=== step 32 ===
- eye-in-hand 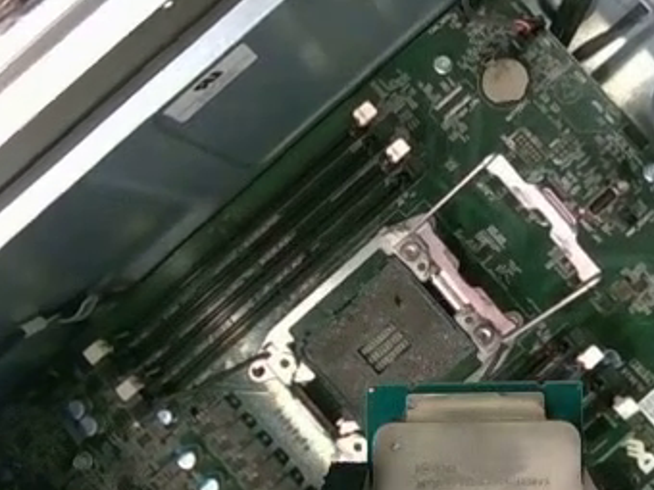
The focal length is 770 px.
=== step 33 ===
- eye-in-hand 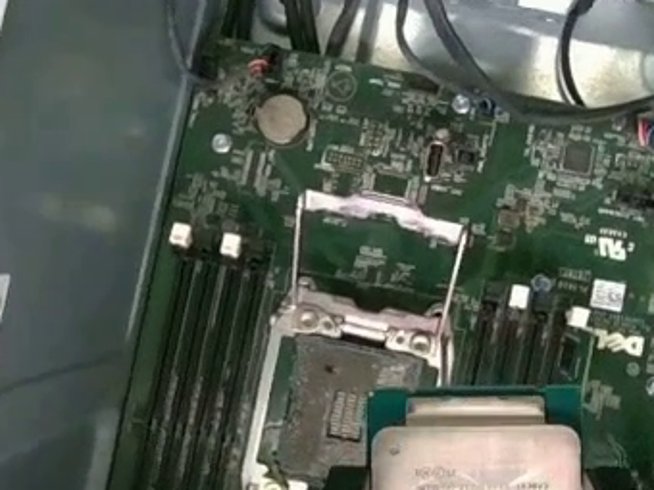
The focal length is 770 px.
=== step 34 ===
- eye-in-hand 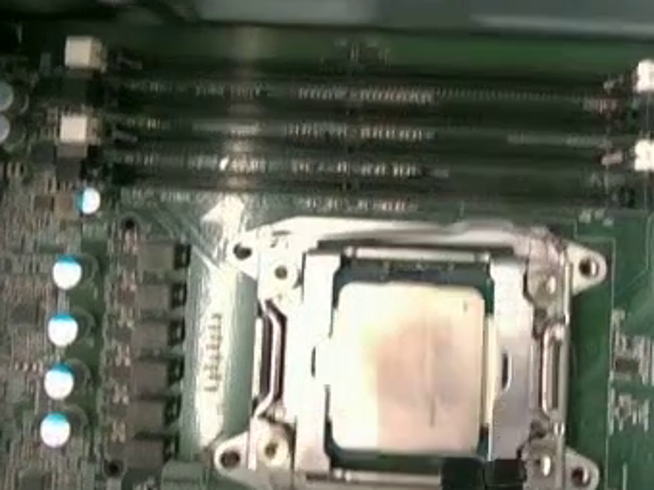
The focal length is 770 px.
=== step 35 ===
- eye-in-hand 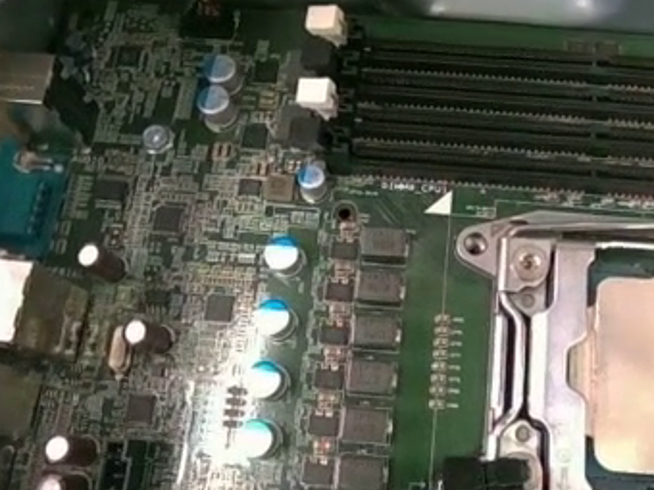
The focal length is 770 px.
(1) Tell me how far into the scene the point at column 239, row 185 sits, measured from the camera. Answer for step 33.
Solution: around 32.4 centimetres
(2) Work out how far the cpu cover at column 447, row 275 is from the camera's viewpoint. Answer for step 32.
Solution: around 31.4 centimetres
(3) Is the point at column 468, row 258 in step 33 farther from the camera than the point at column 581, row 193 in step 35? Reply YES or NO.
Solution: YES
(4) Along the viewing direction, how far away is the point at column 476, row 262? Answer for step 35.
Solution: around 17.8 centimetres
